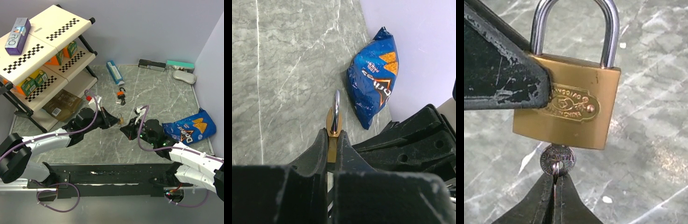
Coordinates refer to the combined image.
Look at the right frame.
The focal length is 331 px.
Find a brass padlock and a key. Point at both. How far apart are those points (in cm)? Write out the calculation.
Brass padlock: at (565, 107), depth ≈ 12.0 cm
Key: at (557, 159), depth ≈ 13.9 cm
Gap across the image ≈ 2.0 cm
Depth gap = 13.9 − 12.0 = 1.9 cm
Distance = √(gap across the image² + depth gap²) = √(2.0² + 1.9²) = 2.8 cm
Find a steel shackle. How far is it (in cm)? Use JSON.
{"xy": [571, 15], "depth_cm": 34.3}
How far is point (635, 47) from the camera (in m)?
0.300
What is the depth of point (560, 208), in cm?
10.1
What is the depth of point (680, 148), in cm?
25.6
